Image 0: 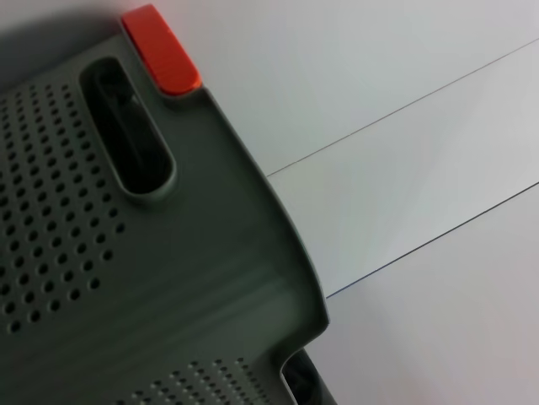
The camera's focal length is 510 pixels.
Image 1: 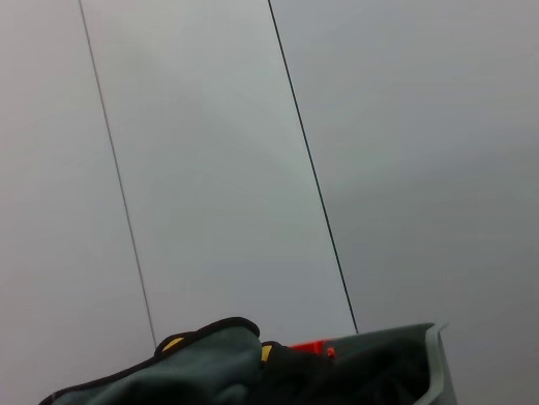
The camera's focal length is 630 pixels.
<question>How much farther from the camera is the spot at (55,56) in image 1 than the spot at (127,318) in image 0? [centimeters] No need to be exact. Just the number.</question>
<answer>34</answer>
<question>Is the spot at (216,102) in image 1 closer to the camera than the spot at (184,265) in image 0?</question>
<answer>Nope</answer>
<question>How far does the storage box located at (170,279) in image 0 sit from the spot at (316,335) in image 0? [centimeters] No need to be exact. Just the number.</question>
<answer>9</answer>
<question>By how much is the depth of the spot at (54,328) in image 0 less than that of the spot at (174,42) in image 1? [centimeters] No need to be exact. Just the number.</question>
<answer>49</answer>
